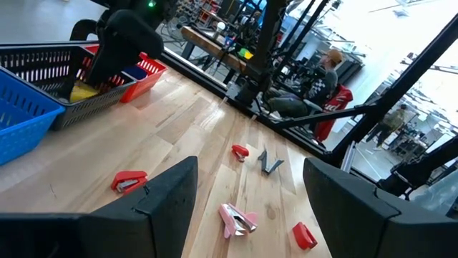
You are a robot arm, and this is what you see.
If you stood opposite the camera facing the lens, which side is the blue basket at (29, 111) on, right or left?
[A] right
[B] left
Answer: [A] right
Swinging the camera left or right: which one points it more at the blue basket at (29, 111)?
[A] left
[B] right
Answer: [A] left
